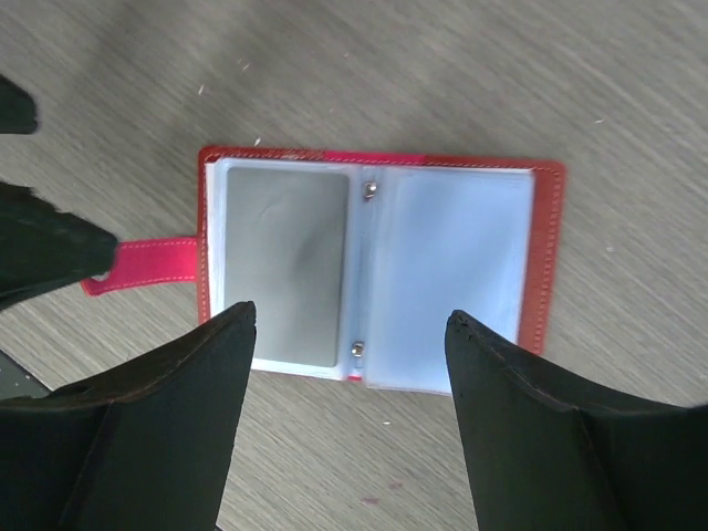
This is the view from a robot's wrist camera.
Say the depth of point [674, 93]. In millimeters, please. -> 170
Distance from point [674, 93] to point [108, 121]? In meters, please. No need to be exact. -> 0.24
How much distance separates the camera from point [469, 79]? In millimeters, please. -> 179
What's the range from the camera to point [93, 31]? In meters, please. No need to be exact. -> 0.20
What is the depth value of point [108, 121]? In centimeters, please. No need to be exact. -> 20
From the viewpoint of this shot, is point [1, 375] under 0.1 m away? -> No.
